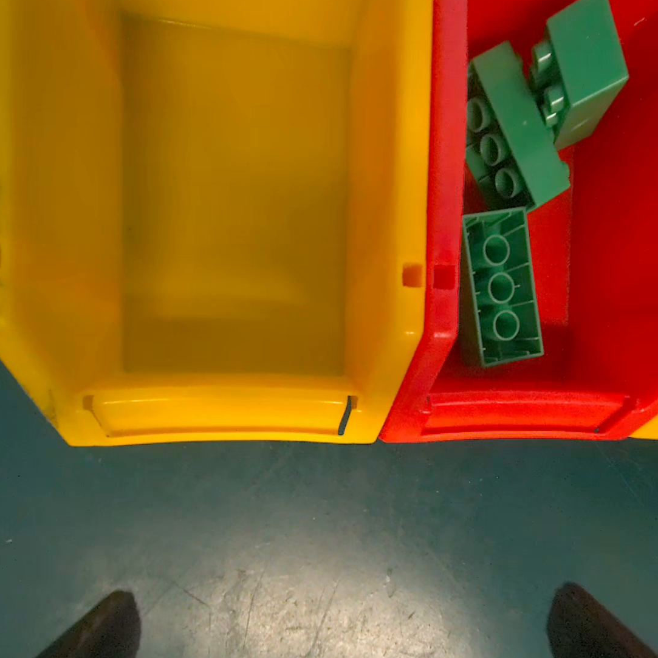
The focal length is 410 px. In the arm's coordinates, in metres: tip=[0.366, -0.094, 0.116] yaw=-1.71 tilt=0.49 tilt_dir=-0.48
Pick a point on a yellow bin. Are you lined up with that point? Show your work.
Yellow bin: pixel (199, 115)
Where the gripper would land: (299, 464)
Error right in the picture ≈ -0.045 m
Error up in the picture ≈ 0.152 m
Picture right, in the arm's axes = (cos(yaw), sin(yaw)) = (cos(-1.71), sin(-1.71)) = (-0.139, -0.990)
Picture up, in the arm's axes = (-sin(yaw), cos(yaw)) = (0.990, -0.139)
Move = error right × picture right + error up × picture up = -0.045 × (-0.139, -0.990) + 0.152 × (0.990, -0.139) = (0.157, 0.023) m
New position = tip + move = (0.366, -0.094) + (0.157, 0.023) = (0.523, -0.071) m
Distance to move = √(0.157² + 0.023²) = 0.159 m
Lined up (within 0.02 m)? 0.159 ≥ 0.02, so no
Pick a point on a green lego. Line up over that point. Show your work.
Green lego: pixel (499, 307)
Where the gripper would land: (299, 464)
Error right in the picture ≈ 0.091 m
Error up in the picture ≈ 0.070 m
Picture right, in the arm's axes = (cos(yaw), sin(yaw)) = (cos(-1.71), sin(-1.71)) = (-0.139, -0.990)
Picture up, in the arm's axes = (-sin(yaw), cos(yaw)) = (0.990, -0.139)
Move = error right × picture right + error up × picture up = 0.091 × (-0.139, -0.990) + 0.070 × (0.990, -0.139) = (0.057, -0.100) m
New position = tip + move = (0.366, -0.094) + (0.057, -0.100) = (0.423, -0.194) m
Distance to move = √(0.057² + (-0.100)²) = 0.115 m
Already lined up (within 0.02 m)? 0.115 ≥ 0.02, so no
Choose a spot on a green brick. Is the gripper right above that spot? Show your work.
Green brick: pixel (519, 171)
Where the gripper would land: (299, 464)
Error right in the picture ≈ 0.092 m
Error up in the picture ≈ 0.124 m
Picture right, in the arm's axes = (cos(yaw), sin(yaw)) = (cos(-1.71), sin(-1.71)) = (-0.139, -0.990)
Picture up, in the arm's axes = (-sin(yaw), cos(yaw)) = (0.990, -0.139)
Move = error right × picture right + error up × picture up = 0.092 × (-0.139, -0.990) + 0.124 × (0.990, -0.139) = (0.110, -0.108) m
New position = tip + move = (0.366, -0.094) + (0.110, -0.108) = (0.476, -0.202) m
Distance to move = √(0.110² + (-0.108)²) = 0.154 m
Lined up (within 0.02 m)? 0.154 ≥ 0.02, so no
